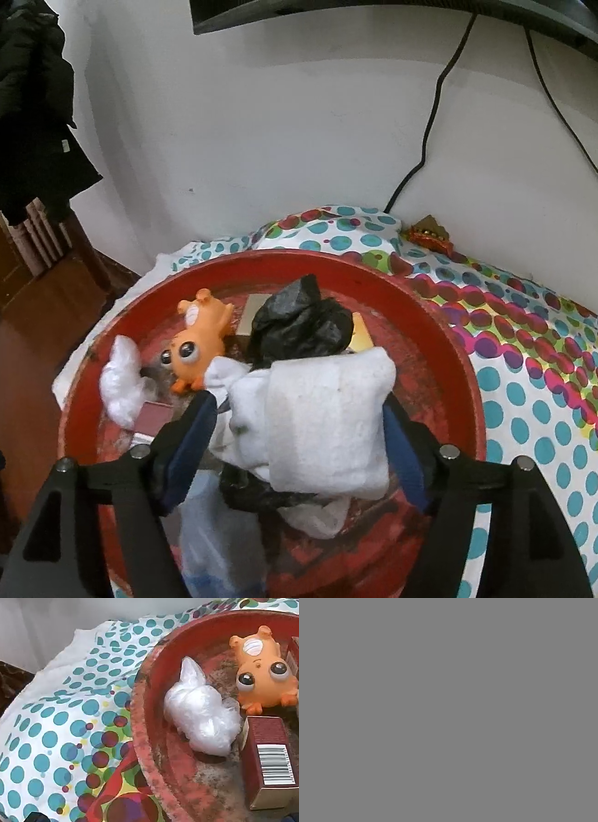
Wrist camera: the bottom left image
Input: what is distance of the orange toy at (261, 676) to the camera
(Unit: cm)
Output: ~21.7 cm
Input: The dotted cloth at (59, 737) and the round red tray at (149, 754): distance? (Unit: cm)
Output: ~23.7 cm
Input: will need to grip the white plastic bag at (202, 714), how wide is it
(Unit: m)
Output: ~0.042 m
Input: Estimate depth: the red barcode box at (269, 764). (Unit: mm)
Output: ~172 mm
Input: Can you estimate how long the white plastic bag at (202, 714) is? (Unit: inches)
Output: ~2.5 in
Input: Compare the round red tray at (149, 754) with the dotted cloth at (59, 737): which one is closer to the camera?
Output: the round red tray
